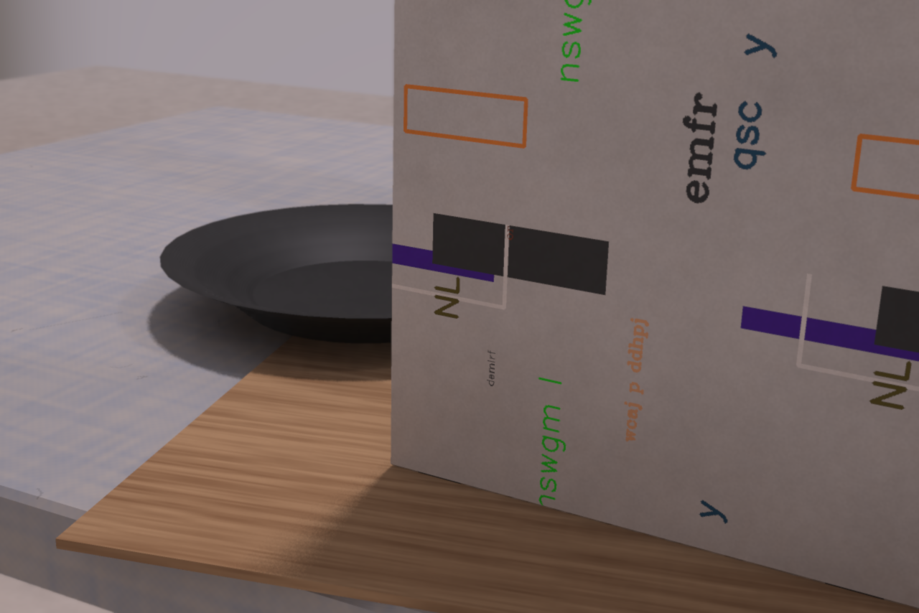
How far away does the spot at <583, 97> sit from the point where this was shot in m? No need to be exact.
~0.28 metres
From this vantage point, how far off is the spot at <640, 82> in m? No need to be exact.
~0.27 metres
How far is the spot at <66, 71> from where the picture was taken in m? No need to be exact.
~6.15 metres
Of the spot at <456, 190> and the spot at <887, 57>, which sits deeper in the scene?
The spot at <456, 190>
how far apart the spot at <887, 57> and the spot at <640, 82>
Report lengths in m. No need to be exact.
~0.05 metres
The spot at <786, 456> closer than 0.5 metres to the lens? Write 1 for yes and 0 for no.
1
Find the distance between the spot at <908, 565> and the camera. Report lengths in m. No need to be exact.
~0.27 metres
